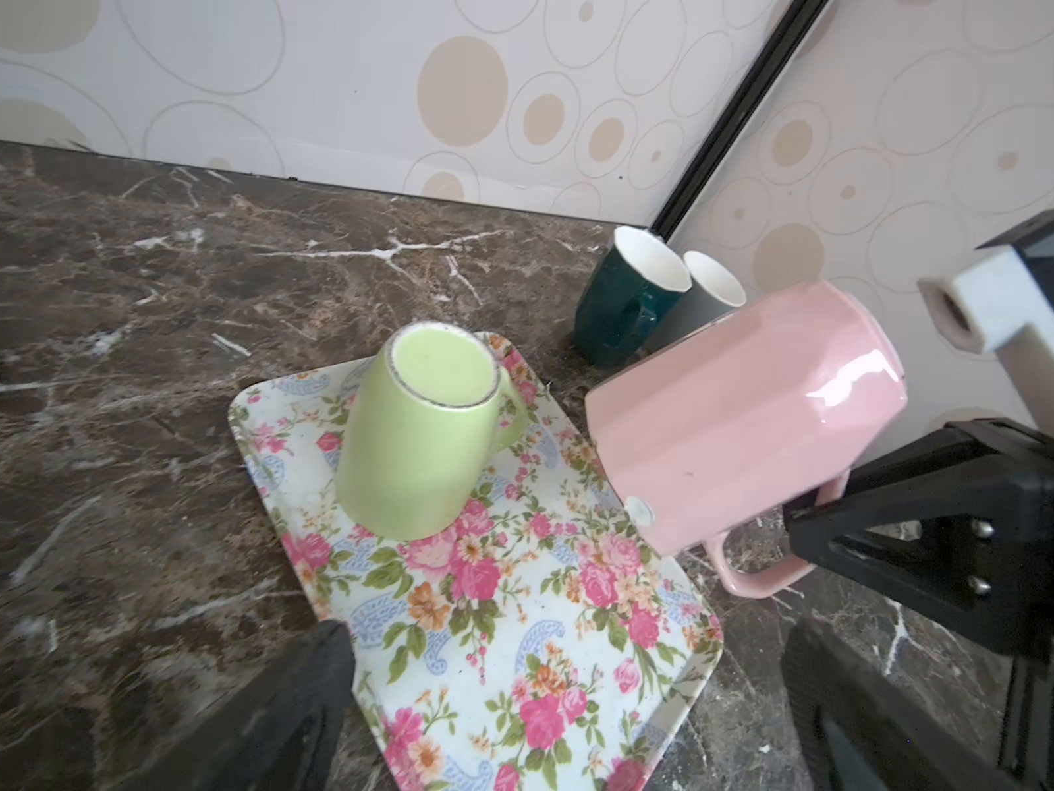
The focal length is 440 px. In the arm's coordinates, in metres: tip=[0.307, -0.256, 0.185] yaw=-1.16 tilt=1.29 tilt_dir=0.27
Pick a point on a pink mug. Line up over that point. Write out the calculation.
Pink mug: pixel (740, 421)
Going straight down, the gripper lands at: (403, 762)
Gap right in the image ≈ 0.070 m
Gap up in the image ≈ 0.081 m
Image right, in the arm's axes = (cos(yaw), sin(yaw)) = (cos(-1.16), sin(-1.16)) = (0.399, -0.917)
Image up, in the arm's axes = (-sin(yaw), cos(yaw)) = (0.917, 0.399)
Move = gap right × image right + gap up × image up = 0.070 × (0.399, -0.917) + 0.081 × (0.917, 0.399) = (0.102, -0.032) m
Target = tip + move = (0.307, -0.256) + (0.102, -0.032) = (0.409, -0.288) m
Distance to move = √(0.102² + (-0.032)²) = 0.107 m
Lined up to begin with (within 0.02 m)? 0.107 ≥ 0.02, so no
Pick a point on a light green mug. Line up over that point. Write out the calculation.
Light green mug: pixel (423, 438)
Going straight down, the gripper lands at: (403, 762)
Gap right in the image ≈ -0.034 m (measured in the arm's xy plane; from this camera angle, the point appears right of the landing spot)
Gap up in the image ≈ 0.102 m
Image right, in the arm's axes = (cos(yaw), sin(yaw)) = (cos(-1.16), sin(-1.16)) = (0.399, -0.917)
Image up, in the arm's axes = (-sin(yaw), cos(yaw)) = (0.917, 0.399)
Move = gap right × image right + gap up × image up = -0.034 × (0.399, -0.917) + 0.102 × (0.917, 0.399) = (0.080, 0.072) m
Target = tip + move = (0.307, -0.256) + (0.080, 0.072) = (0.387, -0.184) m
Distance to move = √(0.080² + 0.072²) = 0.108 m
Lined up to begin with (within 0.02 m)? 0.108 ≥ 0.02, so no
